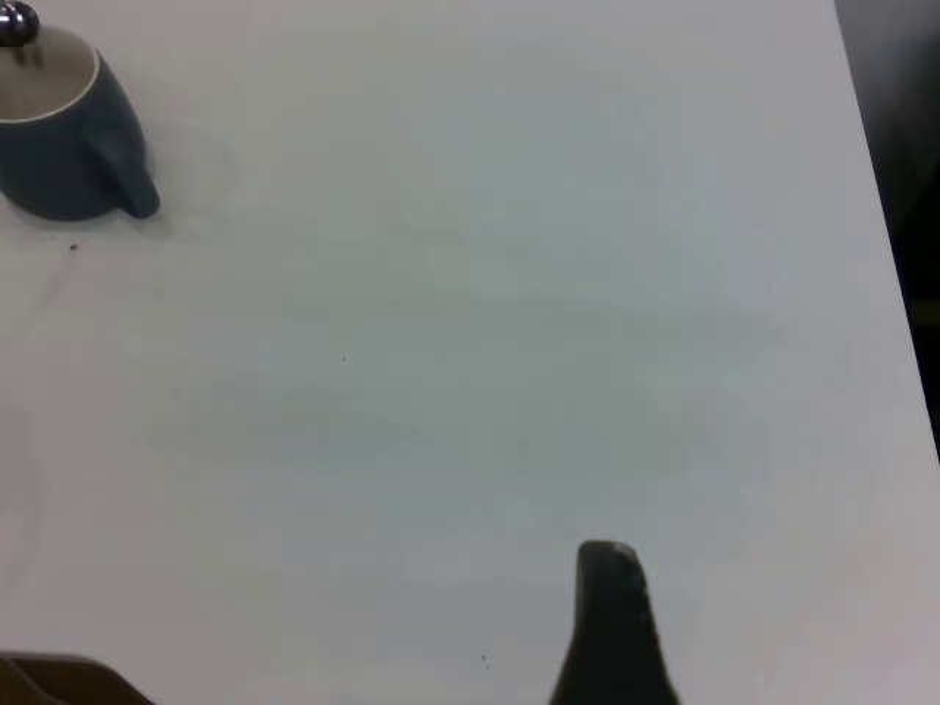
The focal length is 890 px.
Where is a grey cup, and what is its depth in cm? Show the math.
Position in the image: (59, 147)
Edges: (80, 38), (80, 219)
Size in pixels = 219 - 38 = 181 px
Actual size ≈ 10.9 cm
Depth = focal length * actual size / size in pixels = 890 * 10.9 / 181 = 53.6 cm
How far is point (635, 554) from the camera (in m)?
0.47
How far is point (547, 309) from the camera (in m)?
0.54
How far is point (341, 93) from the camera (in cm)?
62.3
